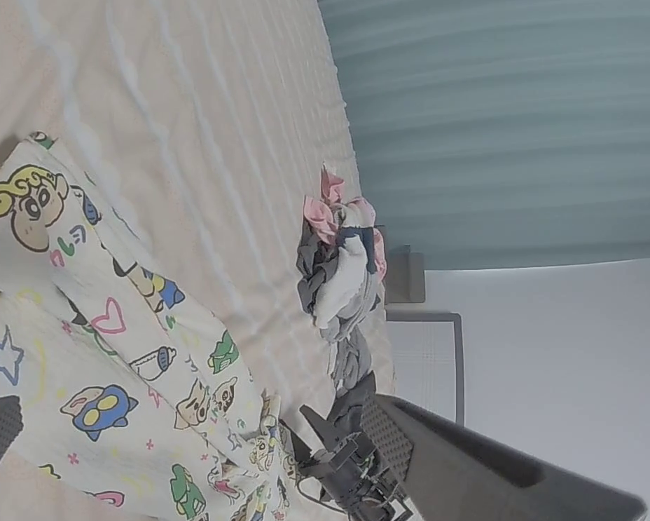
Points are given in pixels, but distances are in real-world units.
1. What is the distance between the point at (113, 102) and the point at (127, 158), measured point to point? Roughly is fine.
My estimate is 0.04 m.
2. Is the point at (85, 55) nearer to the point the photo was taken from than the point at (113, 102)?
yes
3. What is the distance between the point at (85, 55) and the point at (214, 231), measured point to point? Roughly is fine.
Estimated: 0.21 m.
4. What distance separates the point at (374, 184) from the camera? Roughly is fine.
The point at (374, 184) sits about 1.83 m away.
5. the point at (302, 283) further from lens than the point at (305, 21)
no
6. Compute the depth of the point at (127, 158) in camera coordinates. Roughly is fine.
0.23 m from the camera.
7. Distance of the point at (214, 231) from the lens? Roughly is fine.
Maybe 0.35 m.
